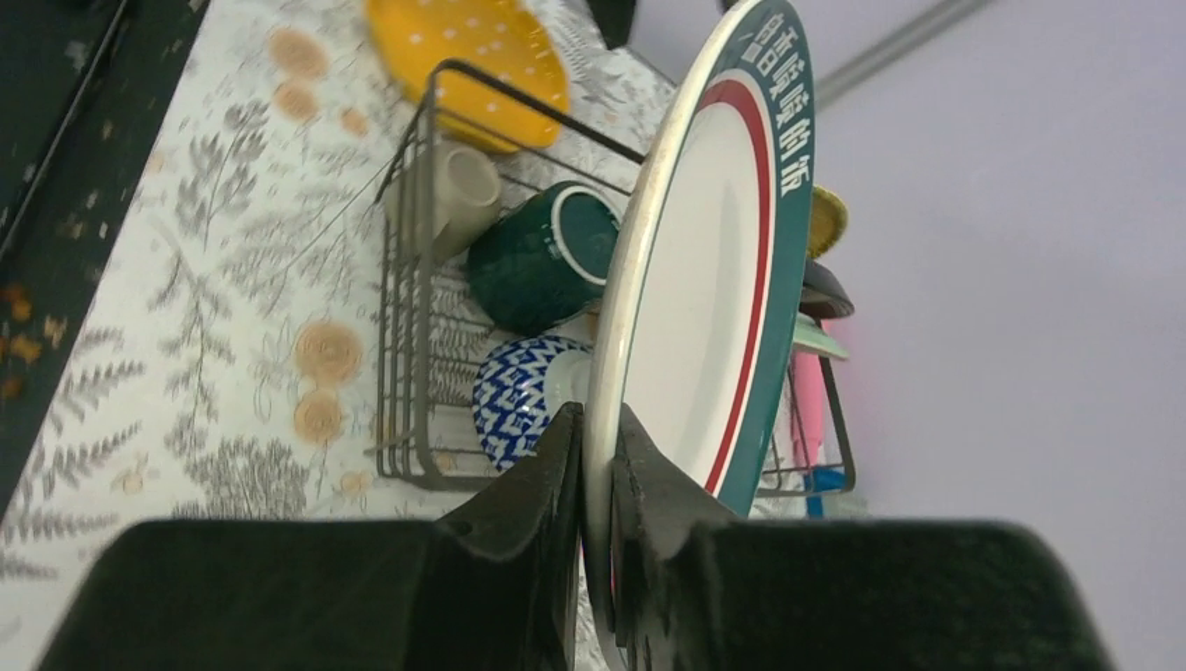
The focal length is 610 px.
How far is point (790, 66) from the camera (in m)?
0.194
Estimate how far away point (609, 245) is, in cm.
40.6
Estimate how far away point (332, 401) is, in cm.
35.7
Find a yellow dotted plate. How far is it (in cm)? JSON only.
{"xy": [487, 34], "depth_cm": 54.1}
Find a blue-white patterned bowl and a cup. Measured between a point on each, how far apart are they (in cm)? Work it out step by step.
Blue-white patterned bowl: at (533, 373), depth ≈ 38.3 cm
Cup: at (537, 266), depth ≈ 38.0 cm
Offset in the image plane ≈ 6.8 cm
Depth offset = 38.3 - 38.0 = 0.3 cm
Distance = sqrt(offset in the image plane^2 + depth offset^2) = sqrt(6.8^2 + 0.3^2) = 6.8 cm
